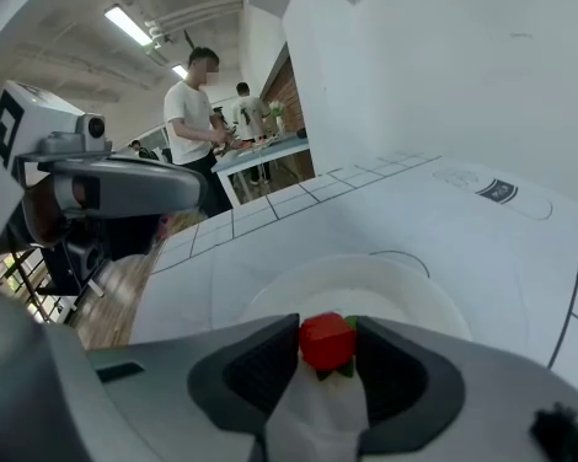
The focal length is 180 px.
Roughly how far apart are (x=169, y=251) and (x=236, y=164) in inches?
37.91

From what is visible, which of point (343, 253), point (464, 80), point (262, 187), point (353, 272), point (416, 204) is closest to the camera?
point (353, 272)

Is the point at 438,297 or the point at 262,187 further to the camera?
the point at 262,187

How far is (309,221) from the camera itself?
0.802 ft

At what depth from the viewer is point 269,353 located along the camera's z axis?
0.08 m

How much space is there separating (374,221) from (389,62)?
652mm

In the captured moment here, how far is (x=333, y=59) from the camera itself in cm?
53.2

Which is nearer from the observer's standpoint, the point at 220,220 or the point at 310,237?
the point at 310,237

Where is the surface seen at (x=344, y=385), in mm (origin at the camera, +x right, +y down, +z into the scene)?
(28, 90, 87)

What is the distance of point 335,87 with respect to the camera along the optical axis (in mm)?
589

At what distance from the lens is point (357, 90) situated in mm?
593

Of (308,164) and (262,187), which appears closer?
(308,164)

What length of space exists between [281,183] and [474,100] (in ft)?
8.89

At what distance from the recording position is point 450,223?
0.16 meters

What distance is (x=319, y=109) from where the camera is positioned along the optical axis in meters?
0.73

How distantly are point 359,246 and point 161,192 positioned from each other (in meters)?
0.17

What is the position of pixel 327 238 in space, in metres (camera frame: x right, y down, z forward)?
(0.043, 0.009, 0.204)

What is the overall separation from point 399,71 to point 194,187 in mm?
702

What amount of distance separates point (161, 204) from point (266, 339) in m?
0.11

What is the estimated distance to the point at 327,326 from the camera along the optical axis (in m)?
0.10

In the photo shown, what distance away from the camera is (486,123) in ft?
0.78

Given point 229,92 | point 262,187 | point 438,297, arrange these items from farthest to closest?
point 229,92 → point 262,187 → point 438,297

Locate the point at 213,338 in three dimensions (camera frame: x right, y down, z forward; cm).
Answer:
(-3.4, 4.6, 7.4)
